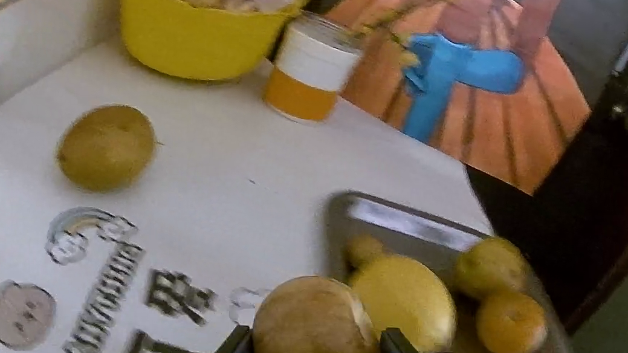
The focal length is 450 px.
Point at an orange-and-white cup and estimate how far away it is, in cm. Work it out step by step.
Position in the image: (313, 70)
Opposite edges: (277, 52), (343, 87)
Apparent span = √((343 - 277)² + (87 - 52)²) = 75 px
Actual span ≈ 8.0 cm
Distance = focal length × actual span / apparent span = 450 × 8.0 / 75 = 48.0 cm
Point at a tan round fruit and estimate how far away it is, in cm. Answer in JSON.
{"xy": [313, 345], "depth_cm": 13.2}
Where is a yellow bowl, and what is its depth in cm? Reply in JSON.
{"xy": [192, 34], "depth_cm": 38.0}
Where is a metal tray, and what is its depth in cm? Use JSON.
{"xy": [409, 221], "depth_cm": 38.2}
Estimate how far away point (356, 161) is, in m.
0.461
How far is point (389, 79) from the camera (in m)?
0.810
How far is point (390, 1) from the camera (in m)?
0.723
